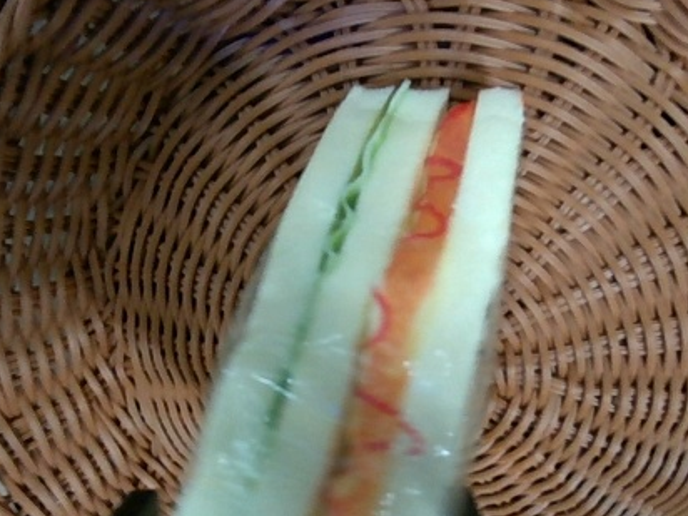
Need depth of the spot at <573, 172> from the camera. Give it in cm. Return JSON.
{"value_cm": 17.4}
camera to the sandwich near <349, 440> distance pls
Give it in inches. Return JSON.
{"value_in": 4.8}
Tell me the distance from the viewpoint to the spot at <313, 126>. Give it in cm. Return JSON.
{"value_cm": 18.7}
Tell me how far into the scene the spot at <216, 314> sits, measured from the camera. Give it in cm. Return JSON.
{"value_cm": 21.3}
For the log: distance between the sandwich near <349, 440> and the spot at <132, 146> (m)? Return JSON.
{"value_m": 0.122}
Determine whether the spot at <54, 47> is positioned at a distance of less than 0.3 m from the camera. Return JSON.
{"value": true}
